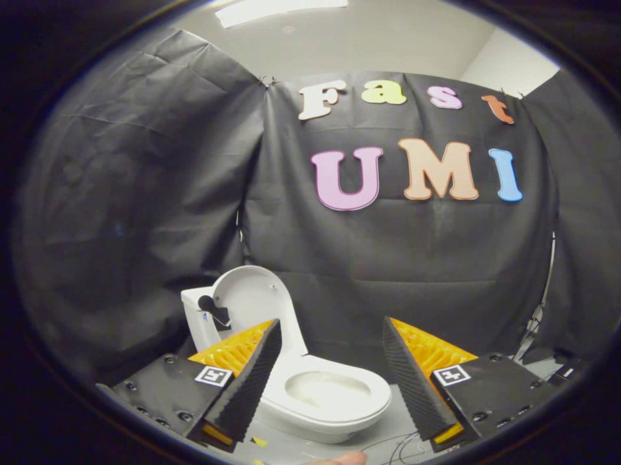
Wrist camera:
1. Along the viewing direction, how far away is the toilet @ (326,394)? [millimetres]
464
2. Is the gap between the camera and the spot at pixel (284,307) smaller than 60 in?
Yes.
